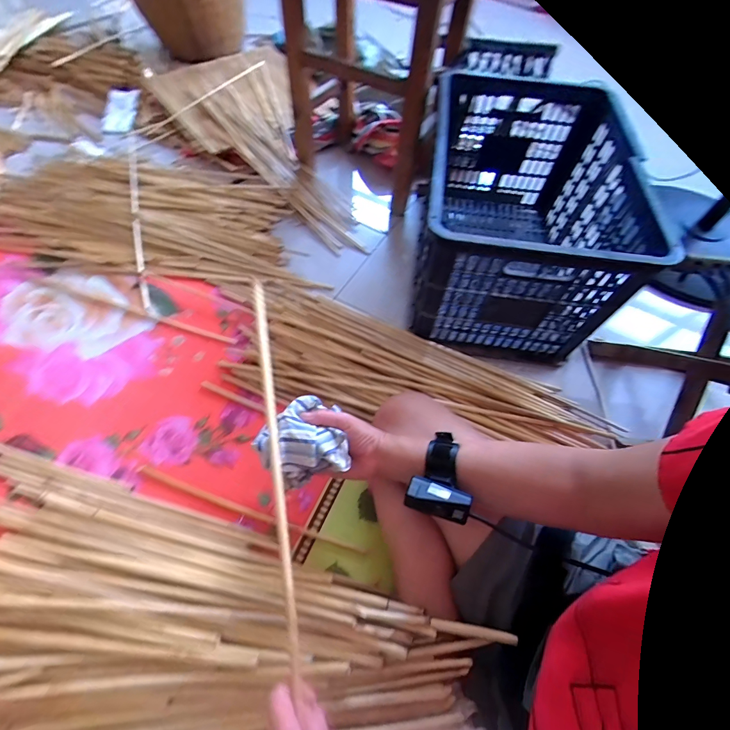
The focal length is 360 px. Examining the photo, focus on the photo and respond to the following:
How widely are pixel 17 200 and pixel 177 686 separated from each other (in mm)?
1079

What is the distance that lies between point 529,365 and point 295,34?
804 millimetres

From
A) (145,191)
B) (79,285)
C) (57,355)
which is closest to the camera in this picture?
(57,355)

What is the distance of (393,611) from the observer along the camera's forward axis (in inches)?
17.29

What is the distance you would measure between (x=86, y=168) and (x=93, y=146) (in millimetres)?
159

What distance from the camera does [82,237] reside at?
812mm

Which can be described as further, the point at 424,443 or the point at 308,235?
the point at 308,235

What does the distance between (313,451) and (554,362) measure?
52.0cm

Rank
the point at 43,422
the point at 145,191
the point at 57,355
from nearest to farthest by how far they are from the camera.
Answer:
the point at 43,422
the point at 57,355
the point at 145,191

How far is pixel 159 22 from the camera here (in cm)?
123.9

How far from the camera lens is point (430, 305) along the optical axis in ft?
2.02

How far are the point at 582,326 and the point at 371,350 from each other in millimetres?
360

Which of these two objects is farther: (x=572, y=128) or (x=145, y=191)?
(x=145, y=191)

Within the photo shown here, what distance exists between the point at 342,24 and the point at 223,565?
45.21 inches

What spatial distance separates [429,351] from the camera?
678 mm

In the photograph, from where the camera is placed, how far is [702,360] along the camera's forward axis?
0.55 metres

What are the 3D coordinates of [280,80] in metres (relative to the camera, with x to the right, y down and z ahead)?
(-0.270, -0.907, 1.152)

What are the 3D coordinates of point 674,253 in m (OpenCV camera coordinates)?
(0.392, -0.141, 0.457)

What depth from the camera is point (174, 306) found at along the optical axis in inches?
29.28

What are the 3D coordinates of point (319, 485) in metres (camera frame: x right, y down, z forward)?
(-0.072, 0.188, 0.566)

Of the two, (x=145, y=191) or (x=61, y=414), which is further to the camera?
(x=145, y=191)

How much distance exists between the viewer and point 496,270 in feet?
1.69

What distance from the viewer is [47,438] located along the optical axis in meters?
0.60
